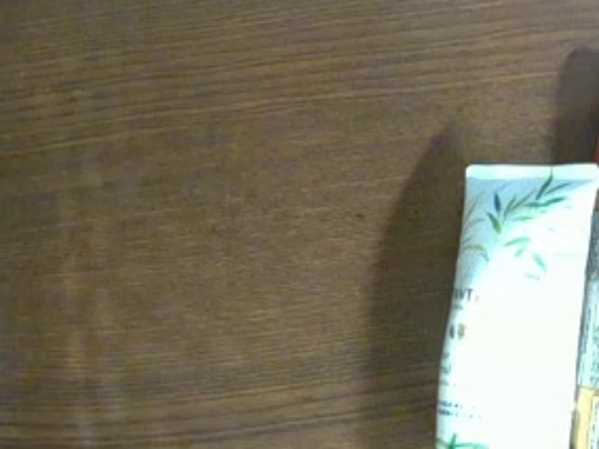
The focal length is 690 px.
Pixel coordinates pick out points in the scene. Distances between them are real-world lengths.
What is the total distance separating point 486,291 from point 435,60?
13.5 centimetres

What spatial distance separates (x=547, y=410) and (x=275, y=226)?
0.512 ft

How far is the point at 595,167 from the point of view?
306mm

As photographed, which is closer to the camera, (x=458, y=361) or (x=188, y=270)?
(x=458, y=361)

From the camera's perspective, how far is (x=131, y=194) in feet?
1.229

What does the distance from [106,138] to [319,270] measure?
5.54 inches

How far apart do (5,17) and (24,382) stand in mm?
212

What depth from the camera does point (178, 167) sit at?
1.227 feet

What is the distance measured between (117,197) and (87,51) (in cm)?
8.9

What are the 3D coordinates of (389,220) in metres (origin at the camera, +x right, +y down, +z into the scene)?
(0.047, -0.003, 0.359)

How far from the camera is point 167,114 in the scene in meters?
0.379

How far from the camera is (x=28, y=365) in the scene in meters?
0.366

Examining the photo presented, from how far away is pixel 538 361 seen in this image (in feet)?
0.992

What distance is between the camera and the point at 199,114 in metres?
0.377

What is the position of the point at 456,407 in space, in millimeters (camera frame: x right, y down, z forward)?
(67, 78, 301)

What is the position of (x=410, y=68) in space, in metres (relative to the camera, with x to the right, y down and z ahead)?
(0.060, -0.085, 0.369)

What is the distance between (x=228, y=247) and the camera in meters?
0.365

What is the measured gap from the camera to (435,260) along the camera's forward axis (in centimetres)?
35.4

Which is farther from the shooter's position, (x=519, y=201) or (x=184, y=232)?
(x=184, y=232)

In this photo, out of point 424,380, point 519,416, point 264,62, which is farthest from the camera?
point 264,62

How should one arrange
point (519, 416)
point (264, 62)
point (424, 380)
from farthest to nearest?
point (264, 62)
point (424, 380)
point (519, 416)

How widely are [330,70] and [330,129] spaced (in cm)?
3.4

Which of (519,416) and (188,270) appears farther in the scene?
(188,270)
